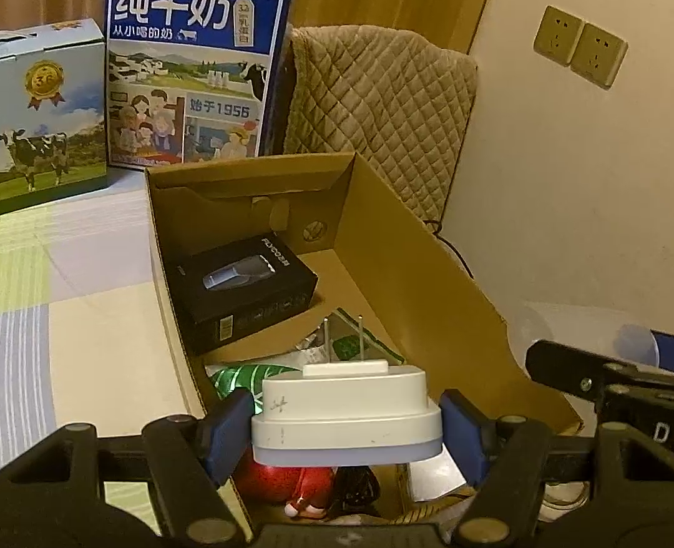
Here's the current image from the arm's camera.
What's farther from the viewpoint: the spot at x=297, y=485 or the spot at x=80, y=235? The spot at x=80, y=235
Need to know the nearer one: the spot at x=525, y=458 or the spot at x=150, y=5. The spot at x=525, y=458
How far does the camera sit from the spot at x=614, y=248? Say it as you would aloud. Six hundred sixty-nine millimetres
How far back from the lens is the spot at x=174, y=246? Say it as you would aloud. Four hundred thirty-one millimetres
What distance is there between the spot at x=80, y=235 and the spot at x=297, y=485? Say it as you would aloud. Three hundred seventy millimetres
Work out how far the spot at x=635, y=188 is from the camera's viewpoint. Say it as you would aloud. Six hundred fourteen millimetres
